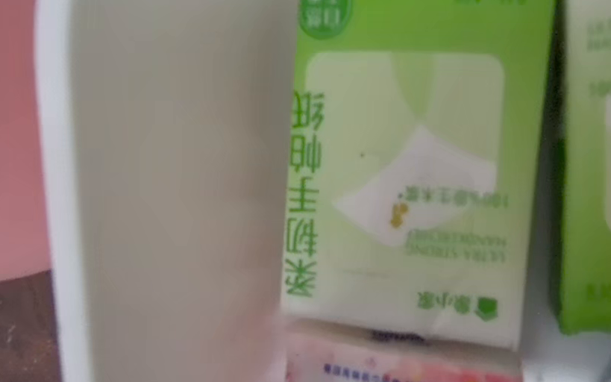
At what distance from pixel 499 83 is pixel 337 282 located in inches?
1.94

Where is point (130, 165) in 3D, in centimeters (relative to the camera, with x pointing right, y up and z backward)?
(-2.9, 0.3, -9.3)

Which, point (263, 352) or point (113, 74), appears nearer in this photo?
point (113, 74)

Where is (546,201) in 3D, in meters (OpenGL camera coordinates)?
(0.051, -0.002, -0.099)

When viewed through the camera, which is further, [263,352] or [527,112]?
[263,352]

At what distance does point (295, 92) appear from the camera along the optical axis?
4.26 inches

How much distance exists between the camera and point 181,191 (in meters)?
0.104

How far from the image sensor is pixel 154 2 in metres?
0.093

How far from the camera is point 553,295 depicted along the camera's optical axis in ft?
0.354

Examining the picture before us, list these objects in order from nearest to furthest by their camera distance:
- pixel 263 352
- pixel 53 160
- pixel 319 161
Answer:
pixel 53 160 < pixel 319 161 < pixel 263 352

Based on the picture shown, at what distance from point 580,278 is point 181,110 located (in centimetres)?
8.2

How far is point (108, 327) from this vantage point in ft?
0.289

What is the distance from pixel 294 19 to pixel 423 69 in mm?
32

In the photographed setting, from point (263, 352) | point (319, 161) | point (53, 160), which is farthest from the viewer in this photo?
point (263, 352)

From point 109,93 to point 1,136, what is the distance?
2.8 centimetres

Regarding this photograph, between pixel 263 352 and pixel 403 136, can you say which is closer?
pixel 403 136

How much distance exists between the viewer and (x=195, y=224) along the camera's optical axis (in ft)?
0.353

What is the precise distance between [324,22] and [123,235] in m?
0.053

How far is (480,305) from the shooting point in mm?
95

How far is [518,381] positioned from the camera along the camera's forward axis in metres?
0.097

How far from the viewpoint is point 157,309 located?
3.87 inches

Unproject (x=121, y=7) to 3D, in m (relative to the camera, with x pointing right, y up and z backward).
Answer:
(-0.027, 0.026, -0.089)

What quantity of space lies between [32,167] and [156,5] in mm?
42
